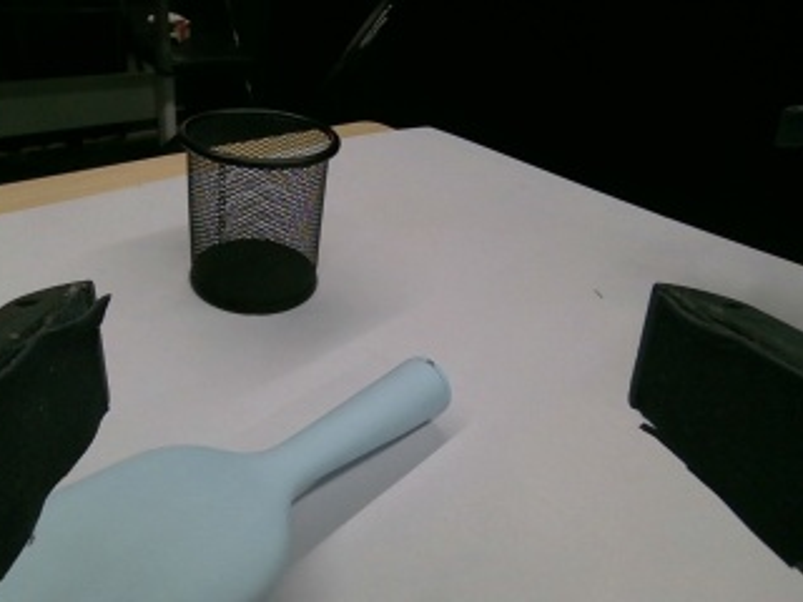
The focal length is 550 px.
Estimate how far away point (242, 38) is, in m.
1.984
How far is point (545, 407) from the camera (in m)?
0.293
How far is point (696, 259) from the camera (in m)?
0.467
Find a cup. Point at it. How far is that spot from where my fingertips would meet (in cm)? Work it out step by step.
Where the fingertips would meet: at (382, 311), depth ≈ 11.2 cm
Cup: at (264, 259), depth ≈ 31.2 cm
Forward = object depth - fingertip depth = 31.2 - 11.2 = 20.0 cm
Right of the fingertips ≈ -4.9 cm
Down from the fingertips ≈ -2.6 cm
Distance = √(forward² + right² + down²) = √(20.0² + (-4.9)² + (-2.6)²) = 20.8 cm
